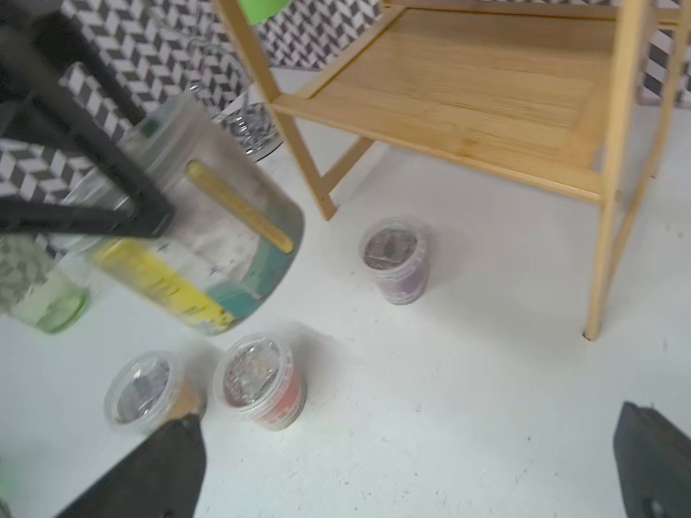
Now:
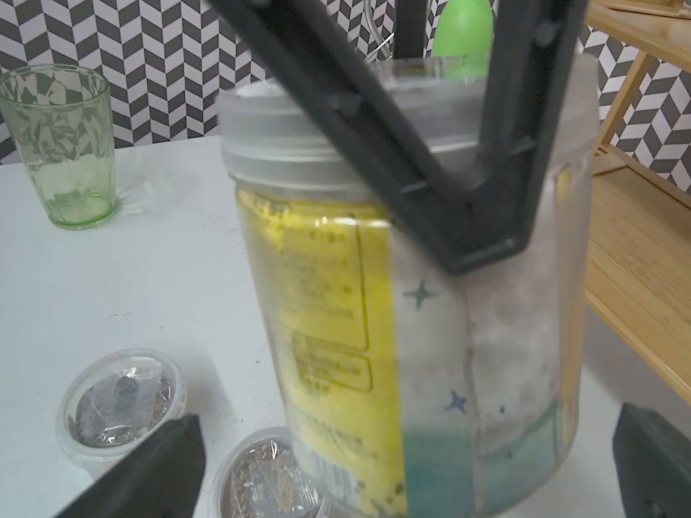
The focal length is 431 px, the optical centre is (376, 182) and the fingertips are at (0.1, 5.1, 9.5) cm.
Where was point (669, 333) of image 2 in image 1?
[426, 120]
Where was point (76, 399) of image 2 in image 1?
[114, 407]
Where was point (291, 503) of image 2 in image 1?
[265, 371]
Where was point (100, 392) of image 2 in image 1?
[127, 395]
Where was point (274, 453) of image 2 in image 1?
[249, 354]
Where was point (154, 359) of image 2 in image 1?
[150, 357]
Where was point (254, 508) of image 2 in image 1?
[245, 387]
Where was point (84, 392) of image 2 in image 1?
[118, 401]
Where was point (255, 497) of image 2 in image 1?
[244, 382]
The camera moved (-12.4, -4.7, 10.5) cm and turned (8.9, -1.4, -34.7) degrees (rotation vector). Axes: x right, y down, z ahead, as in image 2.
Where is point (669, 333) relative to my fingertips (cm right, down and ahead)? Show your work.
In image 1: (426, 120)
Lens distortion: small
Corrected for the turn = (426, 120) rotated by (-8.9, 1.4, 34.7) degrees = (443, 226)
Disparity in x = 443 − 669 = -226 px
Pixels from centre = 443 − 376 = 67 px
Depth = (focal length × move right − pixels from centre × move ahead) ÷ disparity = (431 × (-12.4) − 67 × 10.5) ÷ (-226) = (-5344.4 − 703.5) ÷ (-226) = -6047.9 ÷ (-226) = 26.8 cm
Right of the camera ≈ 18.2 cm
Down from the camera ≈ 8.7 cm
Offset = (right, down, depth) − fingertips = (18.2, 8.7, 26.8) − (0.1, 5.1, 9.5) = (18.1, 3.6, 17.3) cm
Between the fingers? no
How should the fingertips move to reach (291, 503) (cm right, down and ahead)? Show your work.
In image 1: (265, 371)
Lens distortion: small
Corrected for the turn = (265, 371) rotated by (-8.9, 1.4, 34.7) degrees = (155, 347)
Disparity in y = 347 − 503 = -156 px
Pixels from centre = 347 − 182 = 165 px
Depth = (focal length × move down − pixels from centre × move ahead) ÷ disparity = (431 × (-4.7) − 165 × 10.5) ÷ (-156) = (-2025.7 − 1732.5) ÷ (-156) = -3758.2 ÷ (-156) = 24.1 cm
Right of the camera ≈ -4.9 cm
Down from the camera ≈ 16.8 cm
Offset = (right, down, depth) − fingertips = (-4.9, 16.8, 24.1) − (0.1, 5.1, 9.5) = (-5.0, 11.7, 14.6) cm
Between the fingers? no
